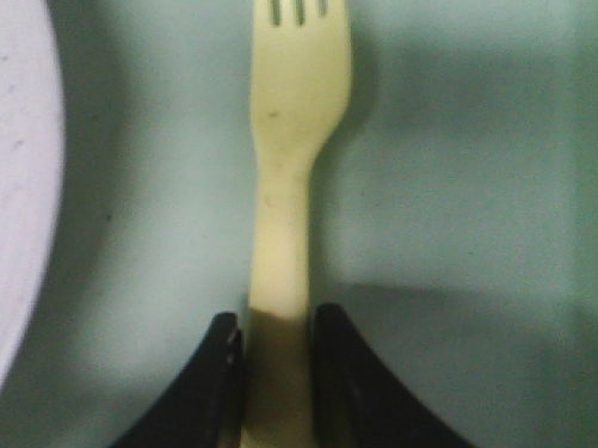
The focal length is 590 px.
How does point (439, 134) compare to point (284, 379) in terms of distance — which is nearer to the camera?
point (284, 379)

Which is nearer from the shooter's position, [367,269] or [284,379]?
[284,379]

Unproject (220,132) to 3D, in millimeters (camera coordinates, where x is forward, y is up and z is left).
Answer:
(138, 22, 19)

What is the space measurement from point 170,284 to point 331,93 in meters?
0.06

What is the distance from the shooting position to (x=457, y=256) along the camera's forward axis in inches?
5.34

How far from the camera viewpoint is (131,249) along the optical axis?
0.440ft

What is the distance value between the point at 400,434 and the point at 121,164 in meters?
0.09

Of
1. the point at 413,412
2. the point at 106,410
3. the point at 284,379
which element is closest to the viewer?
the point at 413,412

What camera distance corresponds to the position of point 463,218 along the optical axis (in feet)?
0.45

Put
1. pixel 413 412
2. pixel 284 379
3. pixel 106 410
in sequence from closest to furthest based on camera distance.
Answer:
1. pixel 413 412
2. pixel 284 379
3. pixel 106 410

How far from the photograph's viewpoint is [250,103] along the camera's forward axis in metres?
0.14

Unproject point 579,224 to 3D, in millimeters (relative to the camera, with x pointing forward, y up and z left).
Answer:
(133, 0, -61)

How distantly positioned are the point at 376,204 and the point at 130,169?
0.191 ft

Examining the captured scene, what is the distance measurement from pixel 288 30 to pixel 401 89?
1.21 inches

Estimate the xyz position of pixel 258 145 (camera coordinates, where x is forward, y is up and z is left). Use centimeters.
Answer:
(12.6, 1.7, 0.9)

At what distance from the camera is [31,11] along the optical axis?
4.59 inches

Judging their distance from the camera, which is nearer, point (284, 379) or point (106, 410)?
point (284, 379)

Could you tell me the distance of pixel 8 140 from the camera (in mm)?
131

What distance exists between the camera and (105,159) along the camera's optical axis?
13.6 cm

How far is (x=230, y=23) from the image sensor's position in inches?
5.54

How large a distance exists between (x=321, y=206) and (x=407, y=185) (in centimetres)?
2.0

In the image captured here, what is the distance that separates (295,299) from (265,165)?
29 mm

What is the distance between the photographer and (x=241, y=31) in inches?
5.53
